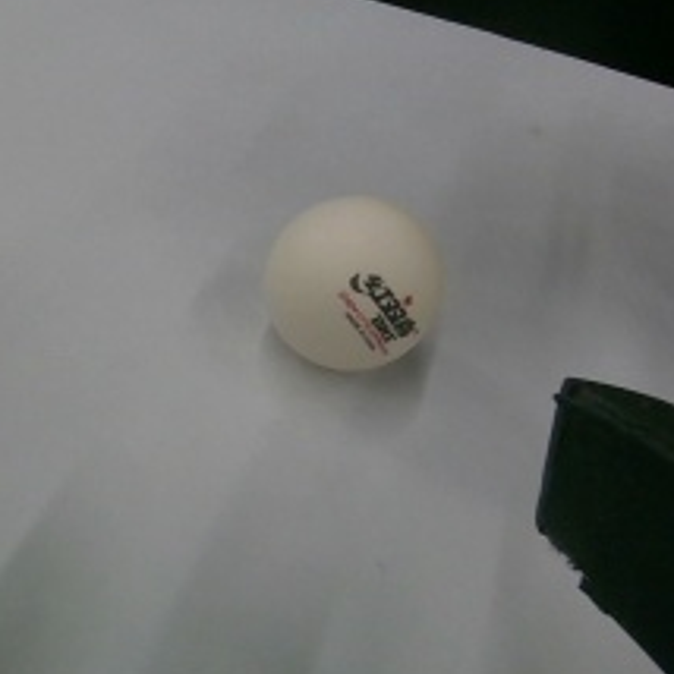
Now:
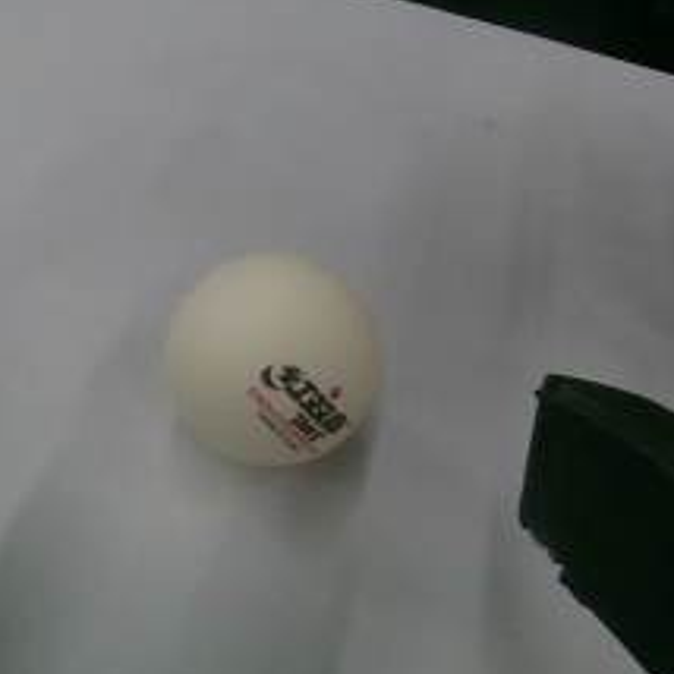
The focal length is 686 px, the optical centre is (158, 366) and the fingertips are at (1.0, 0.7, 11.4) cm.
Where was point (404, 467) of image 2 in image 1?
[456, 388]
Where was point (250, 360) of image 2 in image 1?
[340, 271]
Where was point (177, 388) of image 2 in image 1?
[273, 303]
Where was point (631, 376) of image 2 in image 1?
[653, 339]
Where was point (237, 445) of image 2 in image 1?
[322, 347]
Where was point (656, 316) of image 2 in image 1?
out of view
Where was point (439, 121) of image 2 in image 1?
[490, 126]
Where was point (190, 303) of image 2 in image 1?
[287, 235]
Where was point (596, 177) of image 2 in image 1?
[628, 177]
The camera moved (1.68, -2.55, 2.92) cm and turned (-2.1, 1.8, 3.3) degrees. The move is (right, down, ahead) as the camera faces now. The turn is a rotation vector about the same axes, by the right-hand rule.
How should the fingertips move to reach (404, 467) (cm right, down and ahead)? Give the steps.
Same point in image 1: (456, 388)
Lens distortion: small
Corrected for the turn = (456, 388) rotated by (2.1, -1.8, -3.3) degrees = (431, 346)
Disparity in y = 346 - 467 = -121 px
Pixels from centre = 346 - 366 = -20 px
Depth = (focal length · move down - pixels from centre · move ahead) / disparity = (686 · (-2.55) - (-20) · 2.92) / (-121) = (-1749.3 - (-58.4)) / (-121) = -1690.9 / (-121) = 14.0 cm
Right of the camera = (x - centre x) · depth / focal length = (404 - 158) · 14.0 / 686 = 5.0 cm
Down from the camera = (y - centre y) · depth / focal length = (467 - 366) · 14.0 / 686 = 2.1 cm
Offset = (right, down, depth) - fingertips = (5.0, 2.1, 14.0) - (1.0, 0.7, 11.4) = (4.0, 1.4, 2.6) cm
Is that point where the fingertips would close? no
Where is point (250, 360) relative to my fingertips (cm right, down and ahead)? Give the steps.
Same point in image 1: (340, 271)
Lens distortion: small
Corrected for the turn = (340, 271) rotated by (2.1, -1.8, -3.3) degrees = (312, 236)
Disparity in y = 236 - 360 = -124 px
Pixels from centre = 236 - 366 = -130 px
Depth = (focal length · move down - pixels from centre · move ahead) / disparity = (686 · (-2.55) - (-130) · 2.92) / (-124) = (-1749.3 - (-379.6)) / (-124) = -1369.7 / (-124) = 11.0 cm
Right of the camera = (x - centre x) · depth / focal length = (250 - 158) · 11.0 / 686 = 1.5 cm
Down from the camera = (y - centre y) · depth / focal length = (360 - 366) · 11.0 / 686 = -0.1 cm
Offset = (right, down, depth) - fingertips = (1.5, -0.1, 11.0) - (1.0, 0.7, 11.4) = (0.5, -0.8, -0.4) cm
Is that point where the fingertips would close? yes
